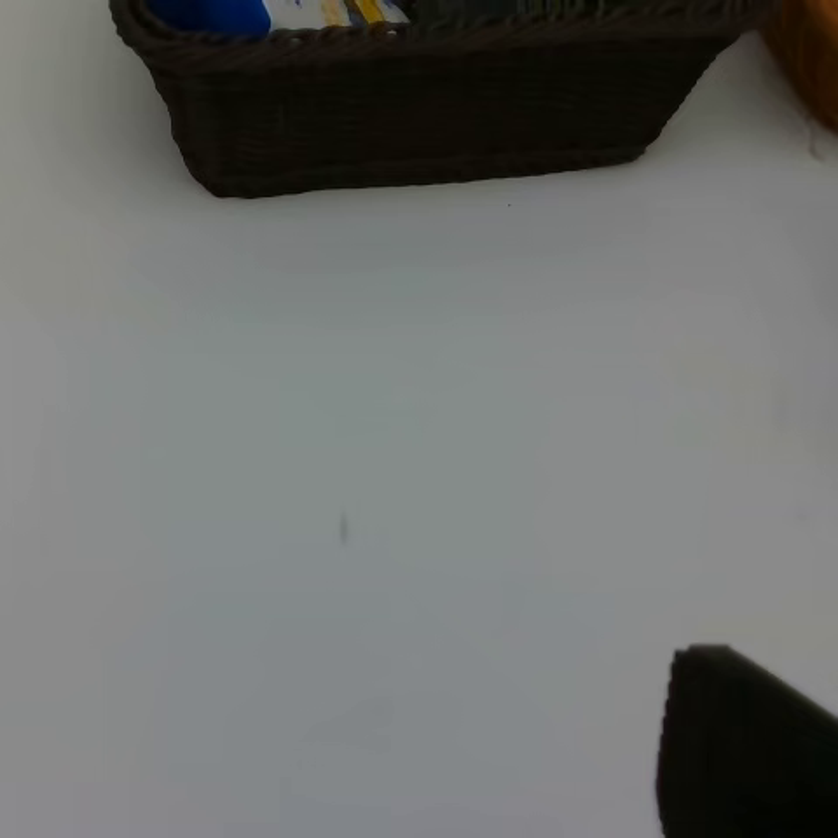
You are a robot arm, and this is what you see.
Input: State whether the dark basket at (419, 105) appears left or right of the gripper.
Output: right
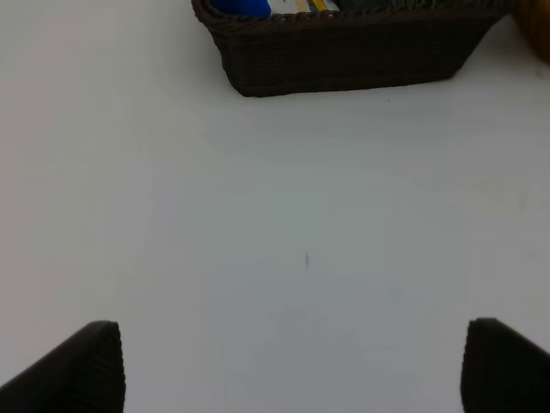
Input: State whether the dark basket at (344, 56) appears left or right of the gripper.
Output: right
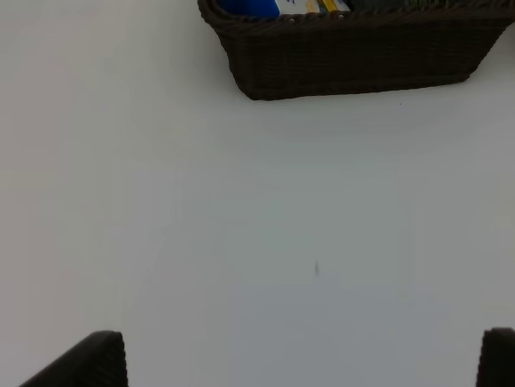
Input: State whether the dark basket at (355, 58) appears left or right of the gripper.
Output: right
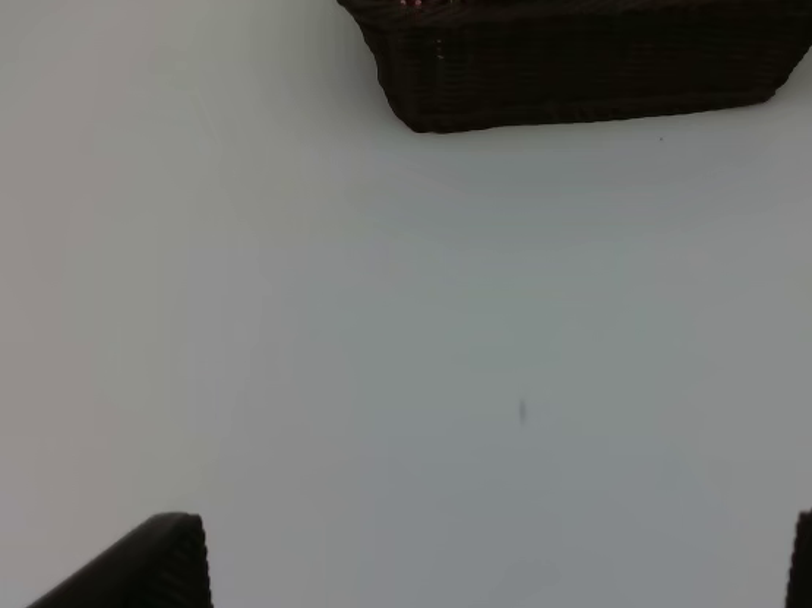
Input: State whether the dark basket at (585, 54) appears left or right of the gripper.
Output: right
